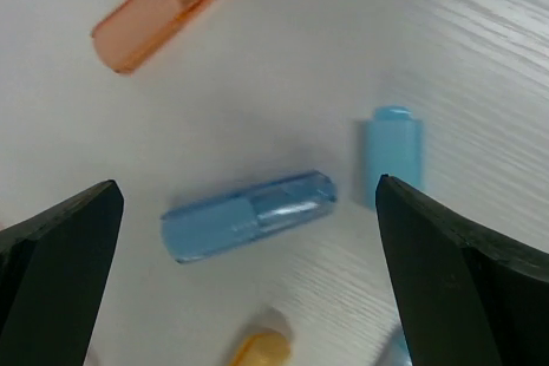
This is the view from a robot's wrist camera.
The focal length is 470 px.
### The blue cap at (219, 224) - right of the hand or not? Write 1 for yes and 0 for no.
0

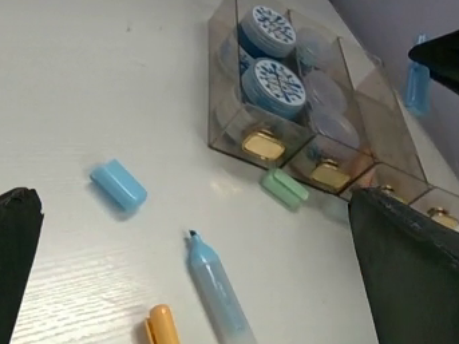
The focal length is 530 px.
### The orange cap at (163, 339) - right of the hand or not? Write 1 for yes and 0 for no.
0

